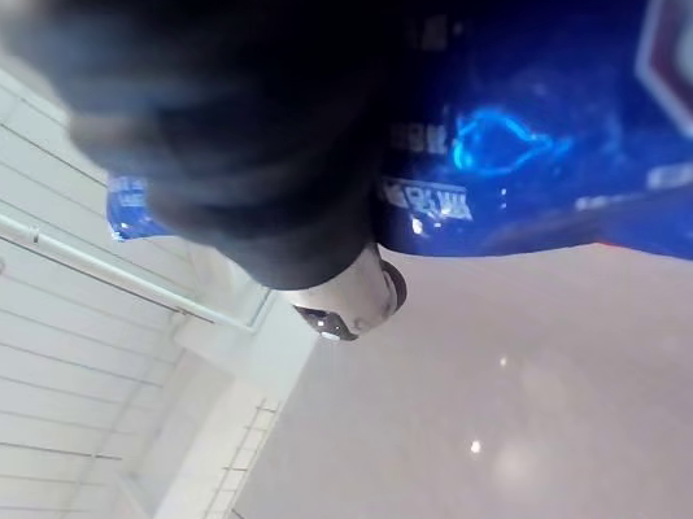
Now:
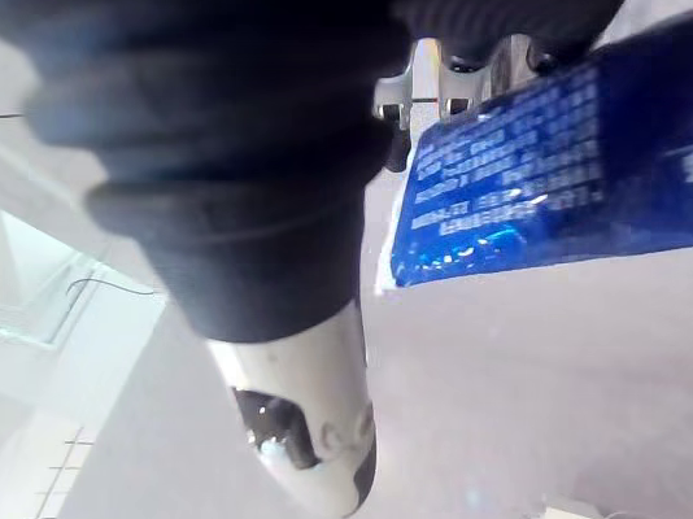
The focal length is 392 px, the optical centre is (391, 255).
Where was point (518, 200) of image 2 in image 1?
moved
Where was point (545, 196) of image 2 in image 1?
moved
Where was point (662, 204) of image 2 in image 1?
on the gripper
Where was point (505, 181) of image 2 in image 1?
moved
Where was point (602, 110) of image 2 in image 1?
on the gripper
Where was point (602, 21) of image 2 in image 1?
on the gripper
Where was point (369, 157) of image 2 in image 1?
on the gripper
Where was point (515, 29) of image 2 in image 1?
on the gripper
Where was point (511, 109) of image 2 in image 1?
on the gripper
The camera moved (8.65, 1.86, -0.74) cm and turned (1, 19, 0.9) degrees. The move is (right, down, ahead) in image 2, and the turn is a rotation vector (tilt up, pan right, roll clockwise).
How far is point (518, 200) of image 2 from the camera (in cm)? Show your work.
Match in image 1: it moved, so can't triangulate
Depth: about 8.4 cm
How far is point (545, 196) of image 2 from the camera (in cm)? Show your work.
Match in image 1: it moved, so can't triangulate
Depth: about 8.0 cm
